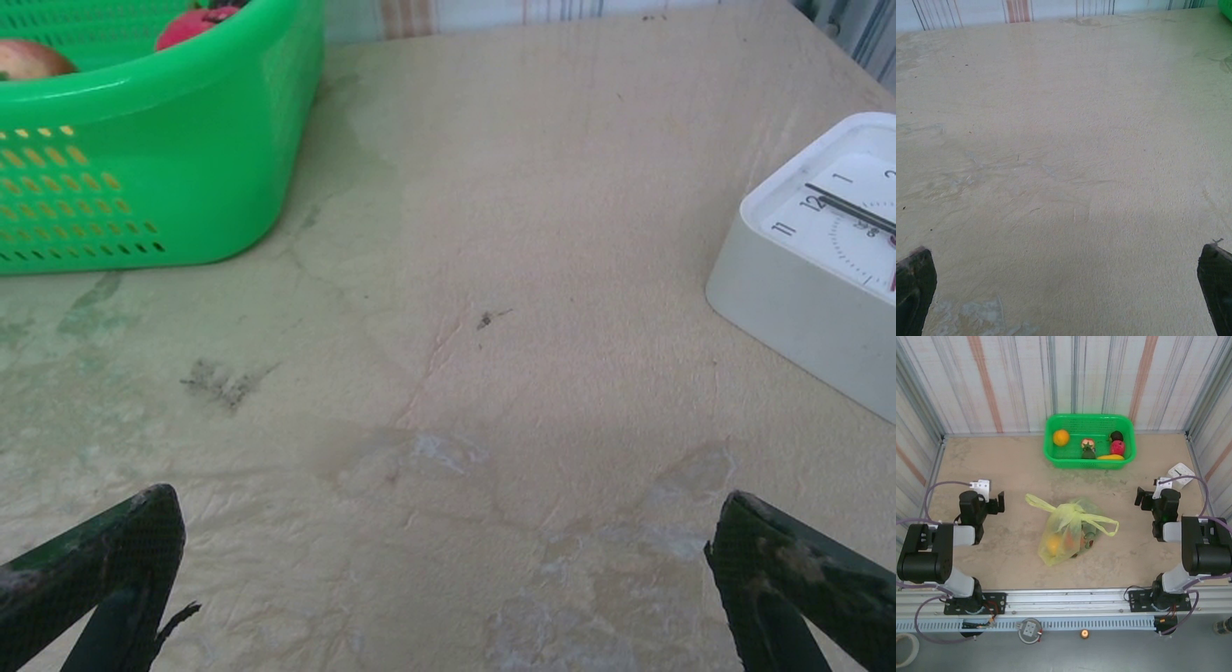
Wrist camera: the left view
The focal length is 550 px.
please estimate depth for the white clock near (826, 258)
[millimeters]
Depth: 169 millimeters.

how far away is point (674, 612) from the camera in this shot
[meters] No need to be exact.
It's roughly 0.14 meters from the lens.

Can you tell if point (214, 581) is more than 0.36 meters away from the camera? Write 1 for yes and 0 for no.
0

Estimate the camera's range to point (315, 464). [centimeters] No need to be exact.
Looks like 18 centimeters.

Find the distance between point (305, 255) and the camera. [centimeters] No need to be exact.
The camera is 24 centimeters from point (305, 255).

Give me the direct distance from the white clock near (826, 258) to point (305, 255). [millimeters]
The distance is about 192 millimeters.

